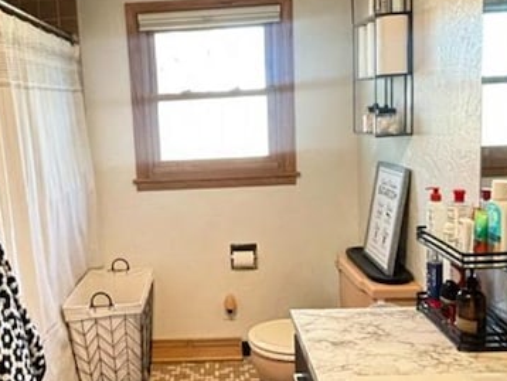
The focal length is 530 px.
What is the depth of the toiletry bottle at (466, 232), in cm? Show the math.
Edges: (465, 215), (465, 253)
True size ≈ 10.6 cm
Apparent size = 253 - 215 = 38 px
Depth = focal length * true size / apparent size = 530 * 10.6 / 38 = 147.8 cm
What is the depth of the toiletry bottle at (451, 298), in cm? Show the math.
Edges: (452, 278), (447, 321)
True size ≈ 12.6 cm
Apparent size = sqrt((452 - 447)^2 + (321 - 278)^2) = 43 px
Depth = focal length * true size / apparent size = 530 * 12.6 / 43 = 155.3 cm
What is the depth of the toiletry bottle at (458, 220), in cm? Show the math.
Edges: (459, 188), (459, 250)
True size ≈ 18.0 cm
Apparent size = 250 - 188 = 62 px
Depth = focal length * true size / apparent size = 530 * 18.0 / 62 = 153.9 cm
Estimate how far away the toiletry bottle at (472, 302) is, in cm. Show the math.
Edges: (472, 272), (469, 338)
True size ≈ 17.6 cm
Apparent size = sqrt((472 - 469)^2 + (338 - 272)^2) = 66 px
Depth = focal length * true size / apparent size = 530 * 17.6 / 66 = 141.3 cm
